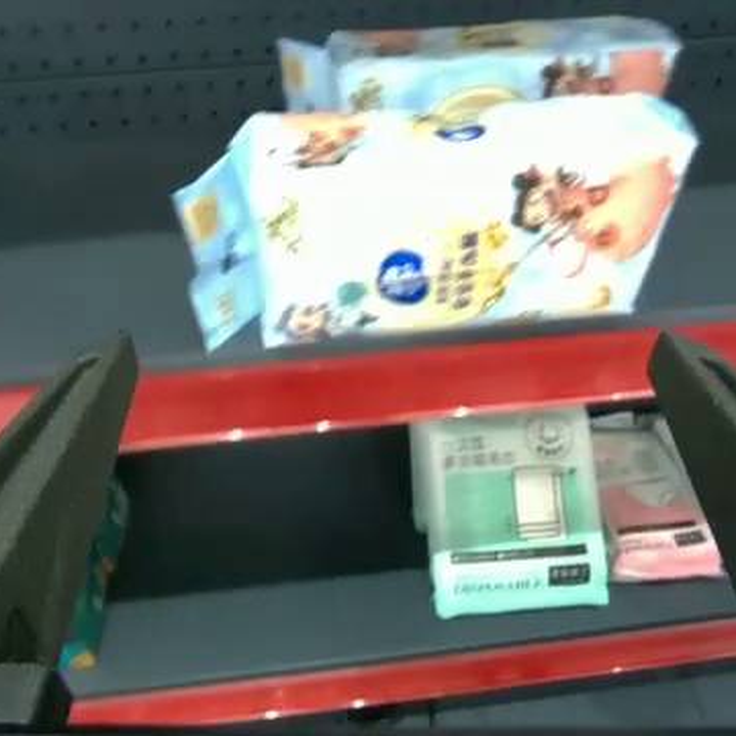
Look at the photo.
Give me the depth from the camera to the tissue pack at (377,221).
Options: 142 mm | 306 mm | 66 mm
306 mm
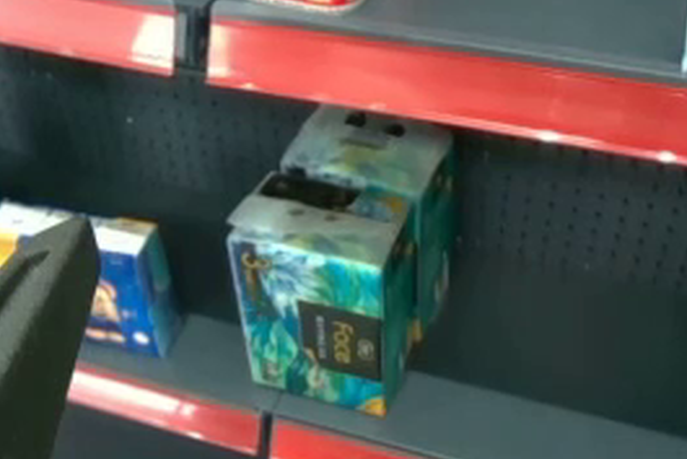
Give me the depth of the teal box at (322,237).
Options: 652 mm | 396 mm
652 mm
